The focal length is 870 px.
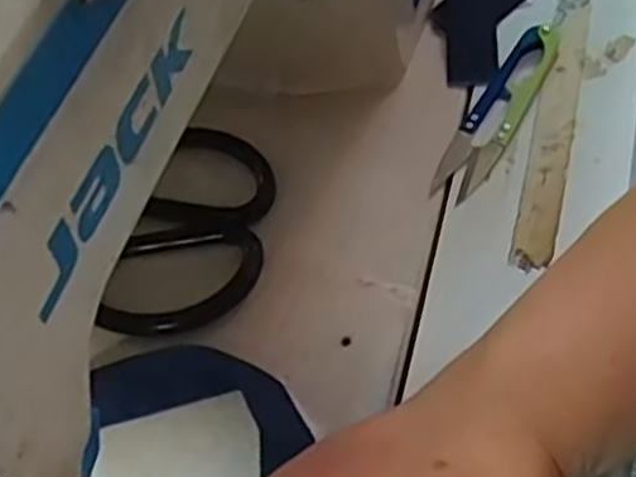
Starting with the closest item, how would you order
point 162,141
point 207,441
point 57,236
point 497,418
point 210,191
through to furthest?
point 57,236 < point 162,141 < point 497,418 < point 207,441 < point 210,191

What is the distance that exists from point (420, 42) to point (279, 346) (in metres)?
0.171

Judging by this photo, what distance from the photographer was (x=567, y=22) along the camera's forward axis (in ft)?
1.376

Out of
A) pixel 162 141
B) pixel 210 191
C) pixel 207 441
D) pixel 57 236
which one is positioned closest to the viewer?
pixel 57 236

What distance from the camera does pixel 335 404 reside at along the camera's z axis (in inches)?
13.44

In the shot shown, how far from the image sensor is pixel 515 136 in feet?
1.285

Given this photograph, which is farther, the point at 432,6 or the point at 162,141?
the point at 432,6

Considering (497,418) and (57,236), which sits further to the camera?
(497,418)

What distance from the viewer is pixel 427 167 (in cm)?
39.1

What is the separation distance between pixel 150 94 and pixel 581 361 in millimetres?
157

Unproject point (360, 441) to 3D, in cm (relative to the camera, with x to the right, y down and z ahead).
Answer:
(1.4, 6.4, 27.6)

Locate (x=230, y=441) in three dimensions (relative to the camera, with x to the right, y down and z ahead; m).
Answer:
(-0.033, 0.078, 0.343)

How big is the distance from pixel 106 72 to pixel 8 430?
0.247 feet

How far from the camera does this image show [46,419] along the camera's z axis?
19.6cm

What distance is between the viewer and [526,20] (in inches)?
16.58

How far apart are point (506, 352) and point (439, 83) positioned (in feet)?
0.570

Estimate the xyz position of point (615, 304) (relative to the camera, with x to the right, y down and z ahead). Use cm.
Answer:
(10.0, 2.2, 28.2)

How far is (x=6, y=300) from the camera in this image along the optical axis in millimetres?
177

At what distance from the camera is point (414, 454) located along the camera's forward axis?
268mm

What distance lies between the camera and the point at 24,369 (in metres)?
0.186

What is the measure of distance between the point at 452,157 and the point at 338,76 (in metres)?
0.063

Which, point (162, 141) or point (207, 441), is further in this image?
point (207, 441)

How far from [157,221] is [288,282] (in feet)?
0.216
